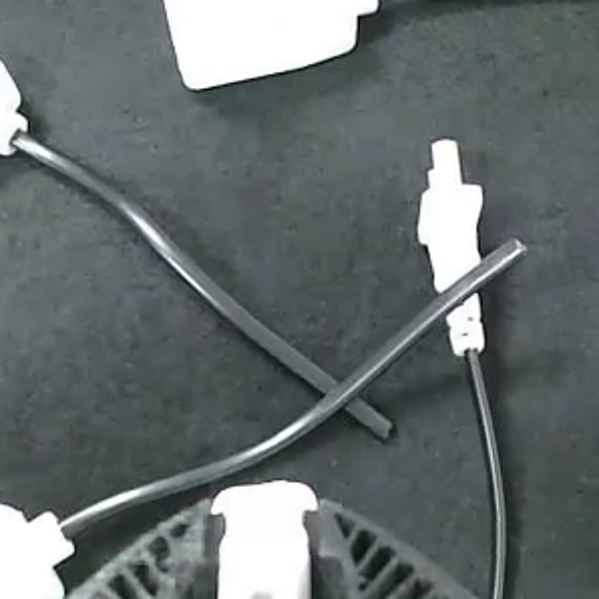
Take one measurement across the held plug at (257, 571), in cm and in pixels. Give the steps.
Real size ≈ 1.2 cm
Endpoints: (218, 571), (310, 571)
Size in the image = 310 - 218 = 92 px
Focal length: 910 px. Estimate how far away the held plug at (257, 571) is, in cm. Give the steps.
Depth = focal length * real size / size in the image = 910 * 1.2 / 92 = 11.9 cm
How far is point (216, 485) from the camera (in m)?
0.226
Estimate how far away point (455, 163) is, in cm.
22.6
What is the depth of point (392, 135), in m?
0.246
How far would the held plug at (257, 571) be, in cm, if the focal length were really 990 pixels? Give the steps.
Depth = focal length * real size / size in the image = 990 * 1.2 / 92 = 12.9 cm
